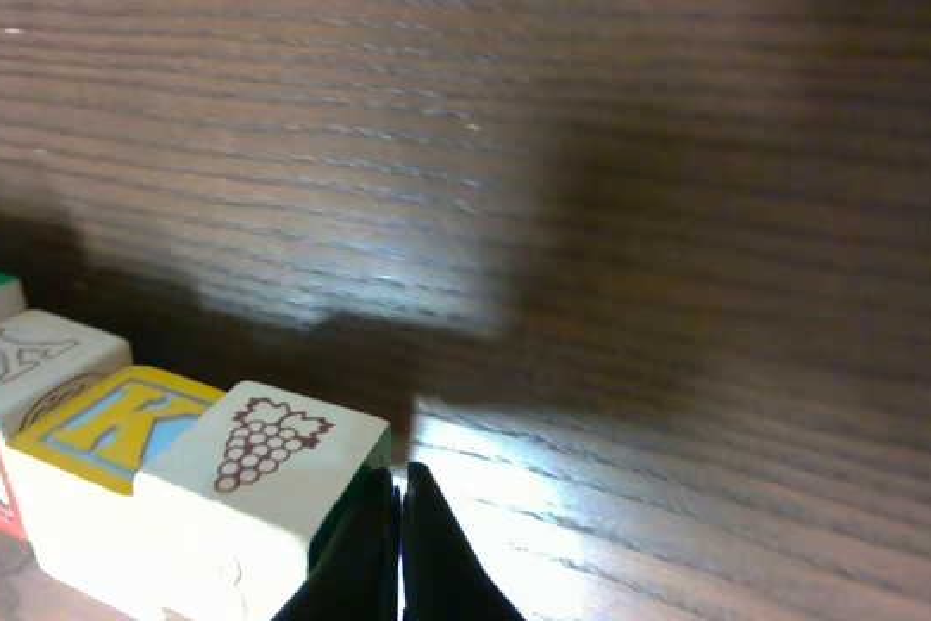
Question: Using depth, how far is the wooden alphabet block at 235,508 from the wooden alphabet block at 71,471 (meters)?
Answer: ~0.033 m

